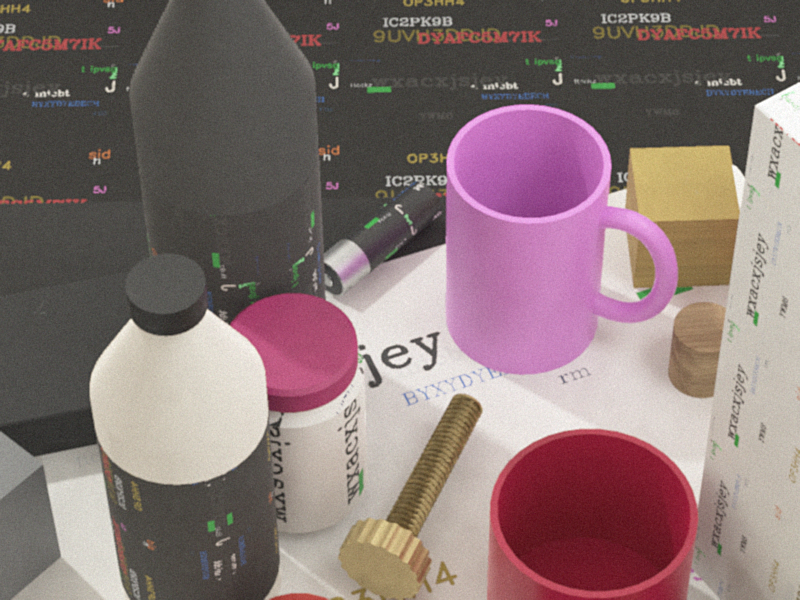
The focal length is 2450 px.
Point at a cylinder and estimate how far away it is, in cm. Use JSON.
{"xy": [696, 348], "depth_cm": 110.8}
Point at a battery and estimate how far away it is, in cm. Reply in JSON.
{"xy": [379, 237], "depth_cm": 117.3}
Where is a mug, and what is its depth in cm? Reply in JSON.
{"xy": [536, 265], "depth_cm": 108.4}
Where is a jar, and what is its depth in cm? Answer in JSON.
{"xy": [311, 407], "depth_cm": 101.6}
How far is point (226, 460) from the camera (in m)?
0.955
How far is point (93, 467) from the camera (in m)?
1.109
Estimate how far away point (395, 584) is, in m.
1.051
